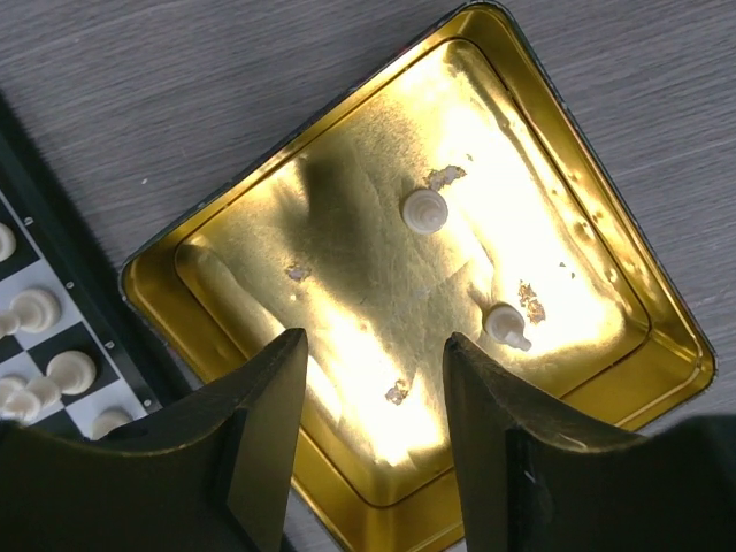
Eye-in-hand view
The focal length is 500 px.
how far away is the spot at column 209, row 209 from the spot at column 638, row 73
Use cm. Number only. 19.5
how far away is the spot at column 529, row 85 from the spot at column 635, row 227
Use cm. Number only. 6.6
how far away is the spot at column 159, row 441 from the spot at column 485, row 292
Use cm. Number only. 18.4
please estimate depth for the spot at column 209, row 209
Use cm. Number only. 20.8
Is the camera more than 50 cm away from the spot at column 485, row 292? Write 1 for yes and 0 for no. 0
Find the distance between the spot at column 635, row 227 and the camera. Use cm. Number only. 17.4
